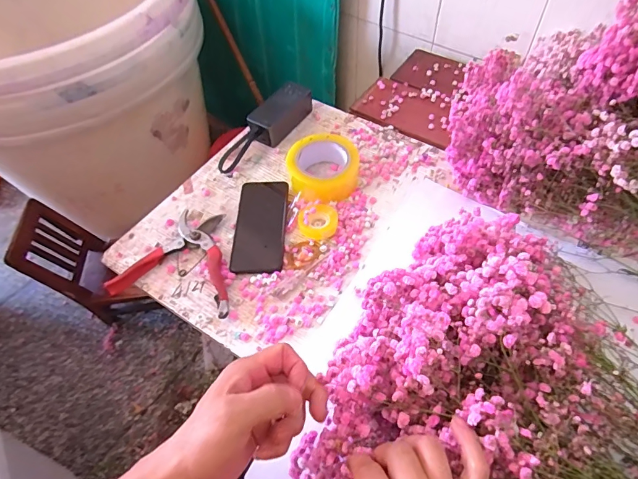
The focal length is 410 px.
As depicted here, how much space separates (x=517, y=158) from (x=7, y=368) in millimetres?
1393

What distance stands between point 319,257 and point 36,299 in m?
1.15

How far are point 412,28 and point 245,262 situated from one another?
696 mm

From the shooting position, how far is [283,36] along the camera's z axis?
1168 mm

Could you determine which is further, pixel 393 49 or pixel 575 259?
pixel 393 49

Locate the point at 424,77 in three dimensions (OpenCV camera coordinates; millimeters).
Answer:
(222, -339, 846)

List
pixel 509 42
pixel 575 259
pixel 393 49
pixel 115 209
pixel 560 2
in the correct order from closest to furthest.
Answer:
pixel 575 259 < pixel 560 2 < pixel 509 42 < pixel 393 49 < pixel 115 209

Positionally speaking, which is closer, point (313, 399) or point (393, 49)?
point (313, 399)

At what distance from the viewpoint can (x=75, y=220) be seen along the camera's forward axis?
1.13 metres

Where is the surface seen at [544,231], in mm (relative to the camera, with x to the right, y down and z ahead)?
(340, -13, 601)

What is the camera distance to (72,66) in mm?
798

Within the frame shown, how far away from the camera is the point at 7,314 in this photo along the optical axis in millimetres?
1298

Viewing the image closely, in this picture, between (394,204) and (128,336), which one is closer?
(394,204)

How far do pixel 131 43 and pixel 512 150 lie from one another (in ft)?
2.53

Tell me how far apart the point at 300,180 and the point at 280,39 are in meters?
0.74

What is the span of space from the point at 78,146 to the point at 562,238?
990mm

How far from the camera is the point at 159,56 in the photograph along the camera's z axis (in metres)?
0.93

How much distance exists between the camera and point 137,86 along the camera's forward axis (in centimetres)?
92.6

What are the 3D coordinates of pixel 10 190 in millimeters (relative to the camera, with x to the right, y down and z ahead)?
(-1160, -183, 1595)

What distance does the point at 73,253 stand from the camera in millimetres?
1093

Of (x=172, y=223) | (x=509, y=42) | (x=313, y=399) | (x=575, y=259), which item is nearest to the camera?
(x=313, y=399)

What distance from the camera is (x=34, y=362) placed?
1.20 m

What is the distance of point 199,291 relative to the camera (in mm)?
579
